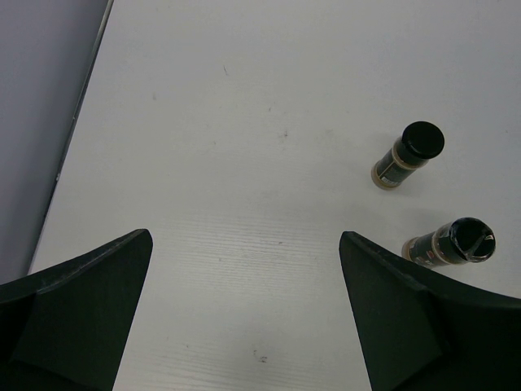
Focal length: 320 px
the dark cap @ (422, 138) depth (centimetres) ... 30.5
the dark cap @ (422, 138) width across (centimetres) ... 3.9
